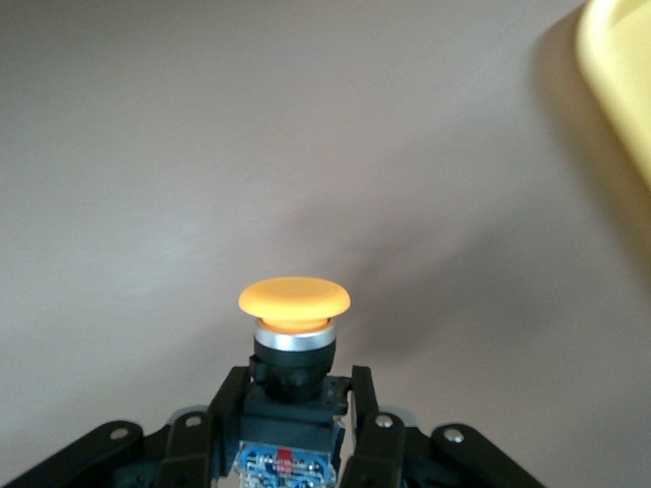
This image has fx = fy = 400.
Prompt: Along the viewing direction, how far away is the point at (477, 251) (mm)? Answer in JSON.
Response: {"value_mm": 248}

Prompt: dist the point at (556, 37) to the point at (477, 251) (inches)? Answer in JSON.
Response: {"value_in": 5.5}

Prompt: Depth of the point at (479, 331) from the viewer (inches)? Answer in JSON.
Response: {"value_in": 9.9}

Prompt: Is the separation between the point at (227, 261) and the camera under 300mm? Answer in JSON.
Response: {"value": true}

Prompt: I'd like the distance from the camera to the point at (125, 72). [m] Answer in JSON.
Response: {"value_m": 0.242}

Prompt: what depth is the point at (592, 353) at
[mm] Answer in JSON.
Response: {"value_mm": 252}

